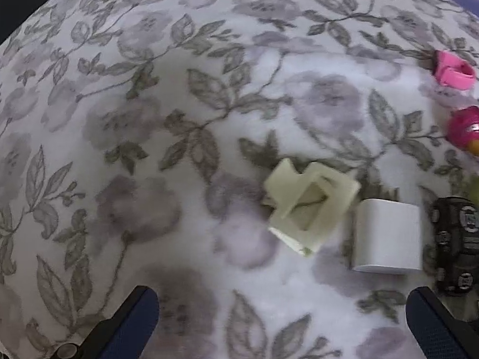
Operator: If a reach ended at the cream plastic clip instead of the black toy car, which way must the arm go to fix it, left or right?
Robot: Right.
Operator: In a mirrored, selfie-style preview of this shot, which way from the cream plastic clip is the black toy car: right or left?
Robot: Left.
